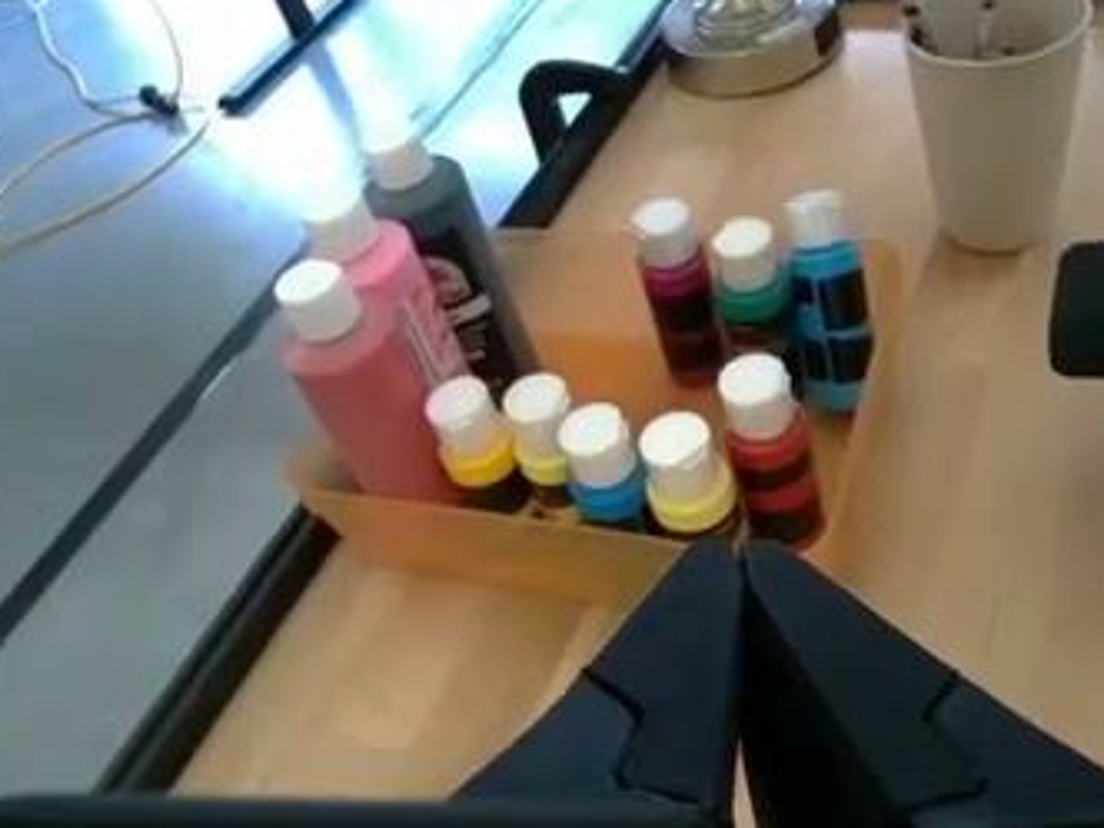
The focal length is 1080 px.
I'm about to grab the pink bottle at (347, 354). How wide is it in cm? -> About 4.7 centimetres across.
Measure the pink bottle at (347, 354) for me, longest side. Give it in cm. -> I'd say 11.8 centimetres.
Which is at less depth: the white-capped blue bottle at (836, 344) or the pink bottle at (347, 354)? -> Pretty sure it's the pink bottle.
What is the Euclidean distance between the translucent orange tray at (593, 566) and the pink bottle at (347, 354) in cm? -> Approximately 13.2 centimetres.
